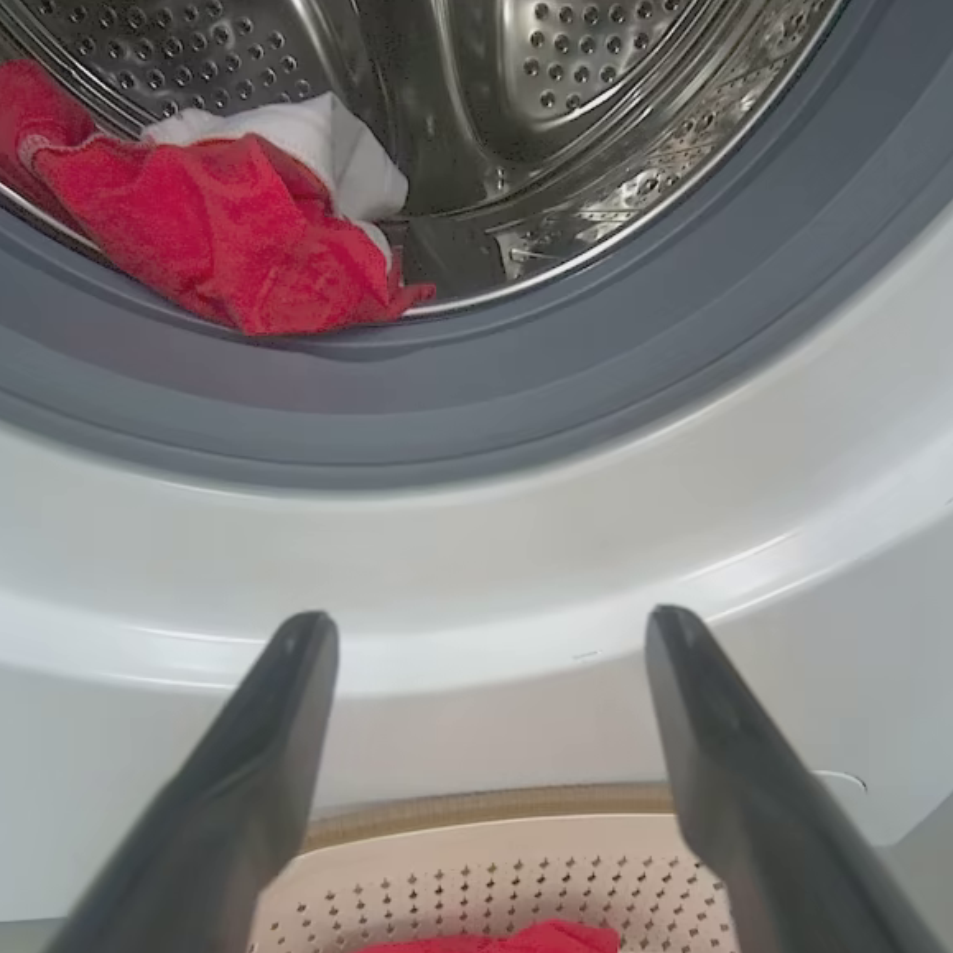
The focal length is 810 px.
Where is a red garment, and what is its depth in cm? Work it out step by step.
Position in the image: (206, 213)
Edges: (147, 284), (228, 141)
Span in pixels = √((228 - 147)² + (284 - 141)²) = 164 px
Physical span ≈ 5.1 cm
Distance from the camera = focal length × physical span / span in pixels = 810 × 5.1 / 164 = 25.2 cm
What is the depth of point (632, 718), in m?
0.329
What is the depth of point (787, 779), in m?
0.077
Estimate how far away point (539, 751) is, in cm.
34.1
